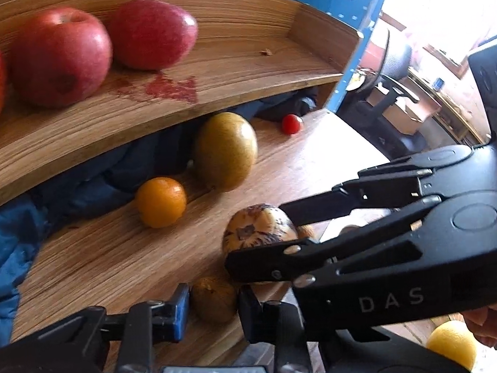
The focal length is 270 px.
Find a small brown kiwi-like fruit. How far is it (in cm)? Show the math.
Pixel: (213, 298)
Edge pixels: (213, 274), (213, 324)
Size in the image = 324 − 274 = 50 px
Real size ≈ 2.9 cm
Depth = focal length × real size ÷ size in the image = 270 × 2.9 ÷ 50 = 15.7 cm
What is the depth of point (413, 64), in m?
1.45
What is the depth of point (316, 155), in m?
0.29
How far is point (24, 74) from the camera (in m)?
0.11
